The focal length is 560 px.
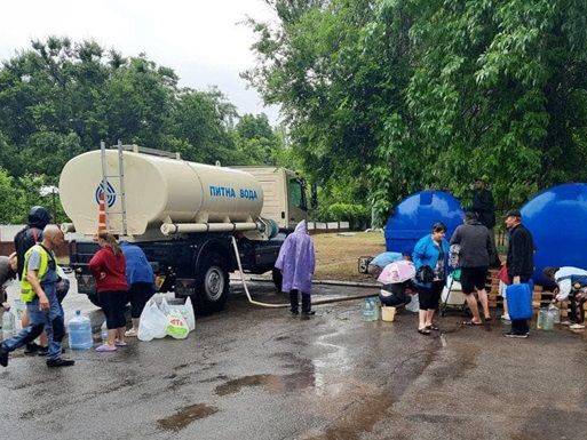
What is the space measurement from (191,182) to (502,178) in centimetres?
627

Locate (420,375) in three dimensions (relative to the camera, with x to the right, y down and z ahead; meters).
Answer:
(1.40, 1.72, 6.09)

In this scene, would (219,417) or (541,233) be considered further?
(541,233)

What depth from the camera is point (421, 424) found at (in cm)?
467

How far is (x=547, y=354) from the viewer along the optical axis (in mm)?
6955

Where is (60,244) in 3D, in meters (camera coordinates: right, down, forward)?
(-2.75, 0.28, 6.65)

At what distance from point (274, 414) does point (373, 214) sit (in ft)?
27.9

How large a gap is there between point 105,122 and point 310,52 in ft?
72.6

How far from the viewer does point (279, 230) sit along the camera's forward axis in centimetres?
1301

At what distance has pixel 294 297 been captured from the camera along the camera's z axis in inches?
387

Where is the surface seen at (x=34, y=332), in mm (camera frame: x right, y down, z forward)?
(-3035, 1317, 6628)

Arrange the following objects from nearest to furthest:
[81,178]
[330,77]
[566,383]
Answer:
1. [566,383]
2. [81,178]
3. [330,77]

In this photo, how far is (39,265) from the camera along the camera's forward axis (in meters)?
6.41

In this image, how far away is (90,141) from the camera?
35.0m

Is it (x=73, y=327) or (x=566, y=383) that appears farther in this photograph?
(x=73, y=327)

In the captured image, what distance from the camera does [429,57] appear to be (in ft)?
38.0

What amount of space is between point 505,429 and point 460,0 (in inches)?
346

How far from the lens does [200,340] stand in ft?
26.4

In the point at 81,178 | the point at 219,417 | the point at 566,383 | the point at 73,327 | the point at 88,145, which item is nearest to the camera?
the point at 219,417

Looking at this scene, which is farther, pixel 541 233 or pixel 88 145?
pixel 88 145

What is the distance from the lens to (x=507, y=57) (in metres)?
9.16

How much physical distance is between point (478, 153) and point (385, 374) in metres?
6.60

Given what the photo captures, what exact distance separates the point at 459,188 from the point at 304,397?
7.57 metres
